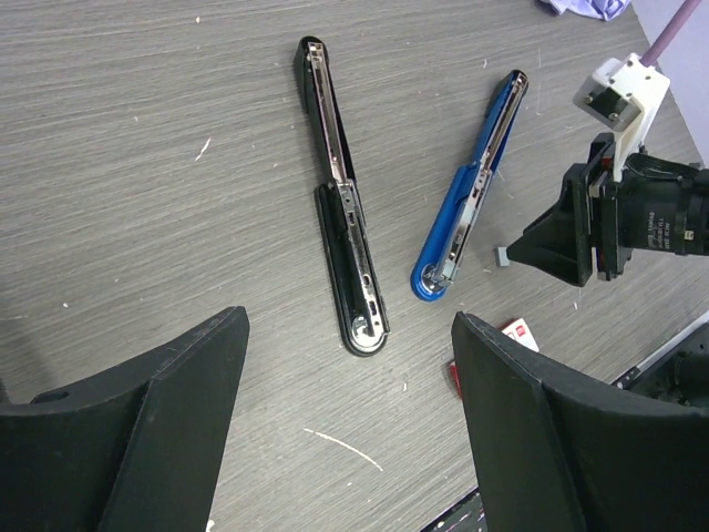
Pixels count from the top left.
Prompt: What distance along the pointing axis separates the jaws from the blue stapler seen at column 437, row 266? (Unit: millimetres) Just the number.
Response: 177

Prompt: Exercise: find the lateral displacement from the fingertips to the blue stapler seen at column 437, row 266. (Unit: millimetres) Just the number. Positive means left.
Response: -78

